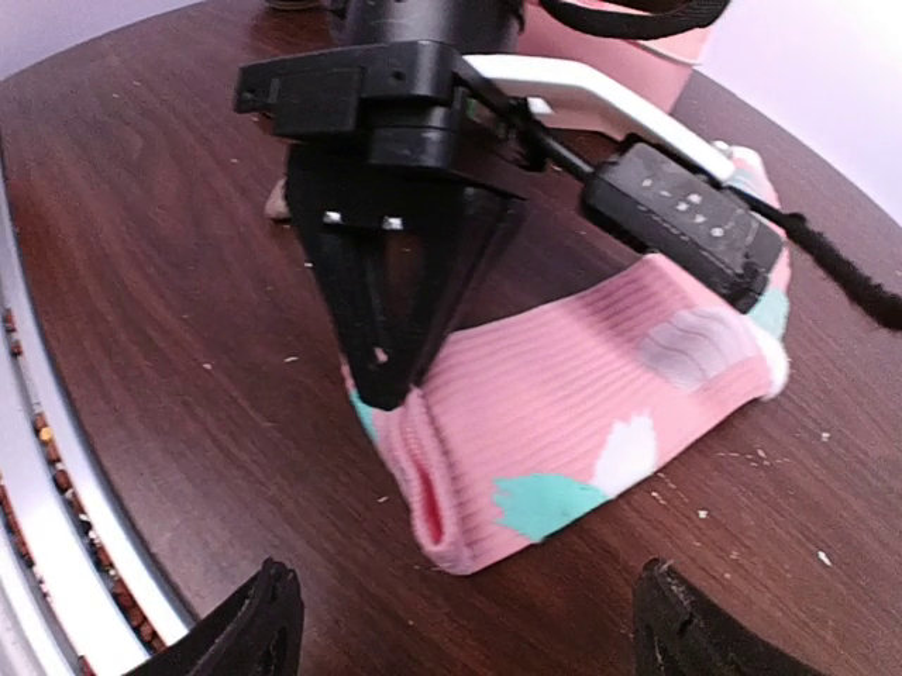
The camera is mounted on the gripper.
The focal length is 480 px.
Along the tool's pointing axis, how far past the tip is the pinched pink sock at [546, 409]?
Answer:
8.7 centimeters
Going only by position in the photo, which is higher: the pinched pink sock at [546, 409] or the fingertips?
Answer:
the pinched pink sock at [546, 409]
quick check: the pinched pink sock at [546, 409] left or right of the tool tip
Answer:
right
